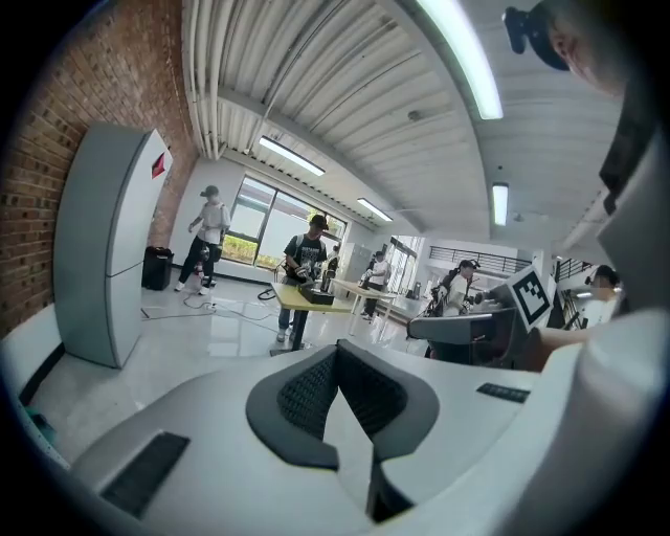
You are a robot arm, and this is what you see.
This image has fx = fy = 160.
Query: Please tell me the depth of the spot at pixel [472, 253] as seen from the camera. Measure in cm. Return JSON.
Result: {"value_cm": 388.6}
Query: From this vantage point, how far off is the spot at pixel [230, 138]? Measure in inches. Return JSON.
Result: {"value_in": 89.5}
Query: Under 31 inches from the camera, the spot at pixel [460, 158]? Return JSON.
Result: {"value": false}
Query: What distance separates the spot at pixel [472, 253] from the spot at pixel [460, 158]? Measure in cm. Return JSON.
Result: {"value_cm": 357.5}
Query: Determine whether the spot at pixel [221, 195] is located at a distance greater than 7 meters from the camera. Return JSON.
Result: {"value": false}
